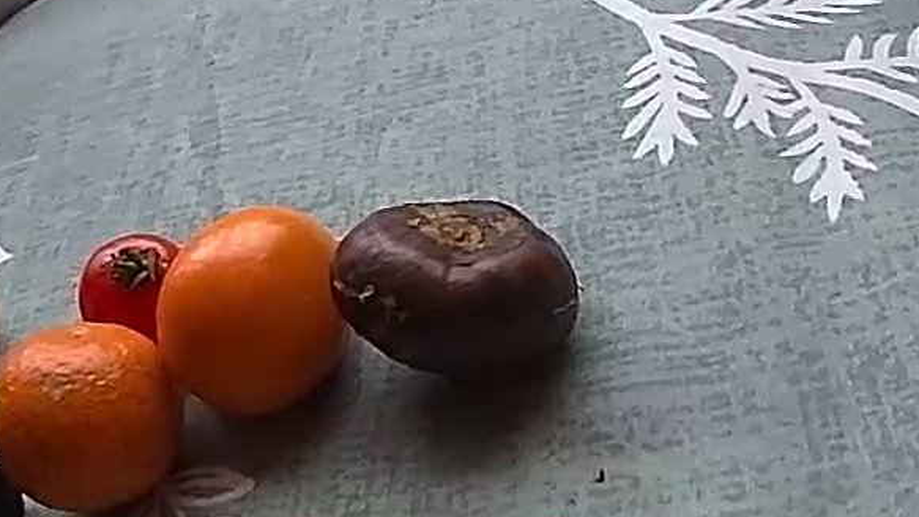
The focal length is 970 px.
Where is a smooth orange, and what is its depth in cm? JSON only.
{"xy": [251, 330], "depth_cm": 17.4}
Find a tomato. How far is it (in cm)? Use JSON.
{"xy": [120, 281], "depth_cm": 19.2}
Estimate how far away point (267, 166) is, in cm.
24.8
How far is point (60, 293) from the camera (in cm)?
24.0
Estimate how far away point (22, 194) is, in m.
0.28
